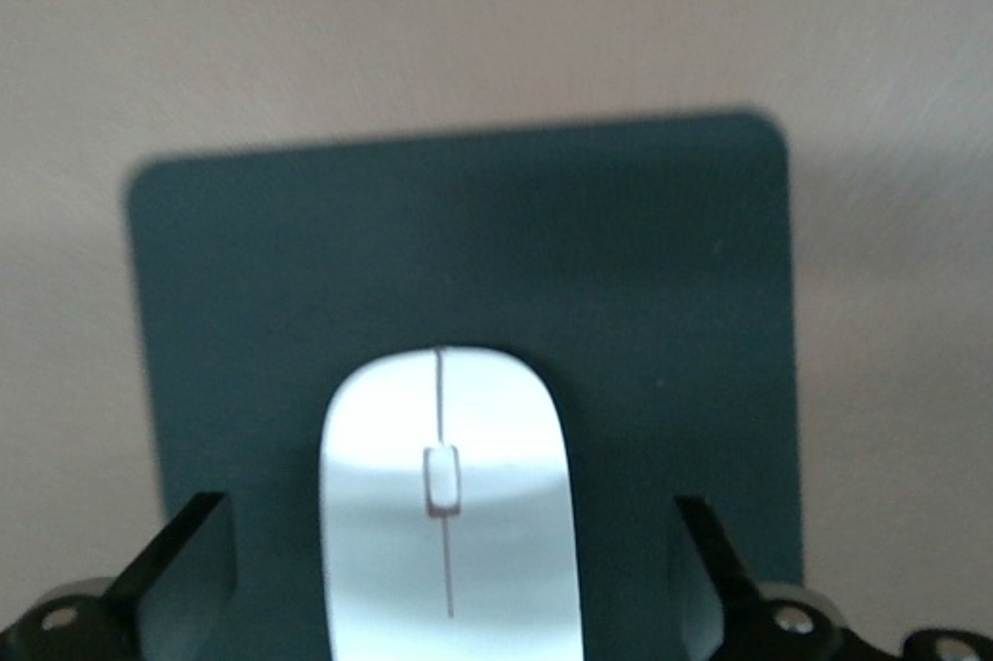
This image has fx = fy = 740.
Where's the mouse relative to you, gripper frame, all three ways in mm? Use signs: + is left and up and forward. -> [+0, -9, -1]
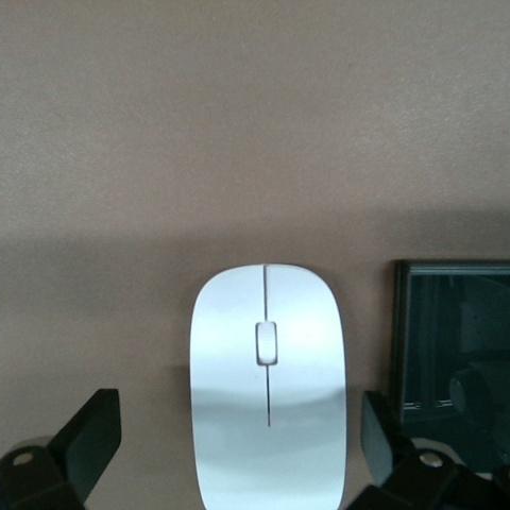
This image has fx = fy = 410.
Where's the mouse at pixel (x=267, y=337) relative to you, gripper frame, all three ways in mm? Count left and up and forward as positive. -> [-10, +37, -18]
